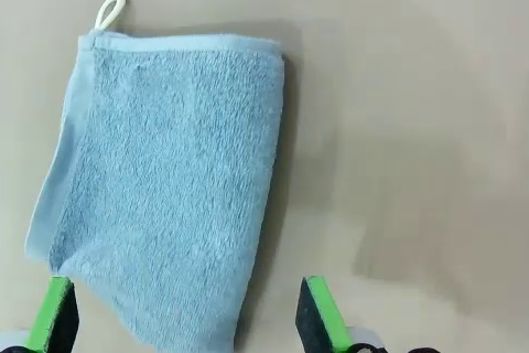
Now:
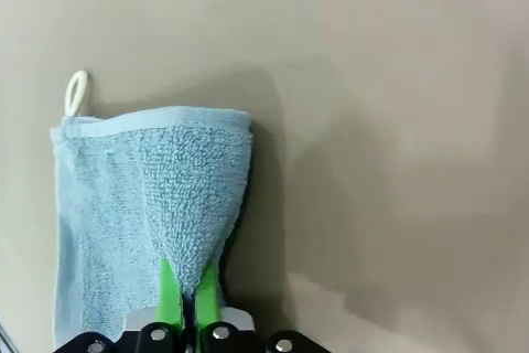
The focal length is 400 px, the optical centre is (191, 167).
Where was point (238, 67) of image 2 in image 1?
[206, 8]
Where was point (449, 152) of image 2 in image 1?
[338, 62]
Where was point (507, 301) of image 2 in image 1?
[382, 170]
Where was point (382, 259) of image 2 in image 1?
[291, 139]
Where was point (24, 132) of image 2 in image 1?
[18, 66]
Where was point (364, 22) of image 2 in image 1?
out of view
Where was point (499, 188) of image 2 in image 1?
[373, 85]
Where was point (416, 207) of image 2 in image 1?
[315, 100]
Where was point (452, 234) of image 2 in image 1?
[339, 118]
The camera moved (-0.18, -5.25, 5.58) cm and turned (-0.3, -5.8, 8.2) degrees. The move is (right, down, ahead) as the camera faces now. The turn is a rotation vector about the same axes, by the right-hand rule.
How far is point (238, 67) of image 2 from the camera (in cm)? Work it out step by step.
Match in image 1: (206, 8)
Lens distortion: too large to triangulate
Depth by eye ~ 15.4 cm
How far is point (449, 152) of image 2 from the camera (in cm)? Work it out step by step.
Match in image 1: (338, 62)
Lens distortion: too large to triangulate
Depth by eye ~ 9.9 cm
